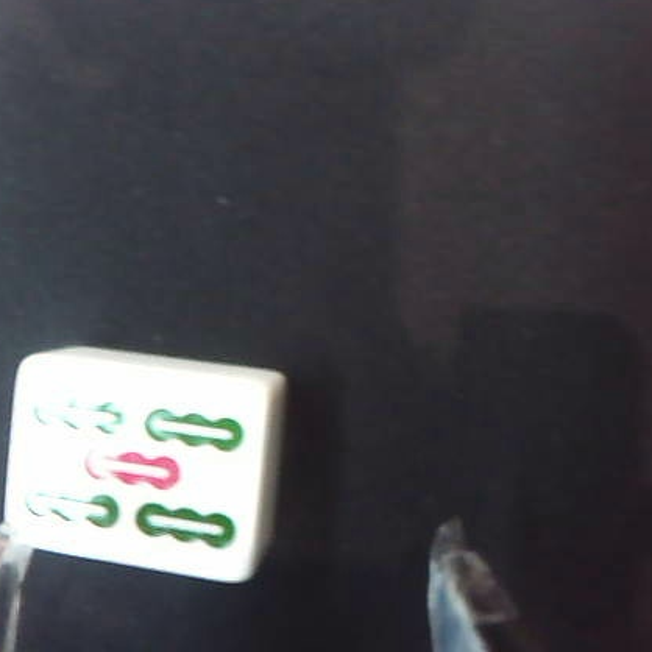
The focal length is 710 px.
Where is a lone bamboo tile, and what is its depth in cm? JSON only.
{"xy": [148, 464], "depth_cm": 12.3}
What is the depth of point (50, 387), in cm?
12.7
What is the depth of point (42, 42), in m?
0.15
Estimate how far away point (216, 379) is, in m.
0.12
